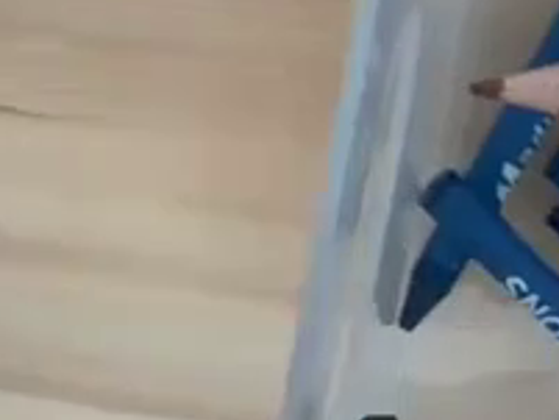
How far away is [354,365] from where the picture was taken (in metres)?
0.17

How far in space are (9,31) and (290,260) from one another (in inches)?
2.50

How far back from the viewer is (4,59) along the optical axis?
0.17 metres

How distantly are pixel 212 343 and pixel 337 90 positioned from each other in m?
0.05

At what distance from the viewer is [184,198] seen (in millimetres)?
170

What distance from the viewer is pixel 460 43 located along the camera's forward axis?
0.15 m

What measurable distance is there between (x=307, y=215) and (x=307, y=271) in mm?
10

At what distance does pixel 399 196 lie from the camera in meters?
0.16

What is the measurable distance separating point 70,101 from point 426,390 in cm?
8.4

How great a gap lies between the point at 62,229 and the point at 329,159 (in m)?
0.05

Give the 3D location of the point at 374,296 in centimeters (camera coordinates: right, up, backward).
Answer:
(1.8, -1.6, -16.4)

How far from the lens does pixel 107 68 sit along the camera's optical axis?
0.17 m

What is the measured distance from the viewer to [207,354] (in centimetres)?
17.6

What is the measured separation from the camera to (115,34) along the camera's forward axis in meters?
0.17

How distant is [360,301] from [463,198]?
0.103ft

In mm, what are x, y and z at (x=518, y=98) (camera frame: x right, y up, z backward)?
(35, 16, -130)

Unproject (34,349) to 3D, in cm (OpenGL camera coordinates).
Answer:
(-4.7, -2.7, -18.2)

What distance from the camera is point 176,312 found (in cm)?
17.5
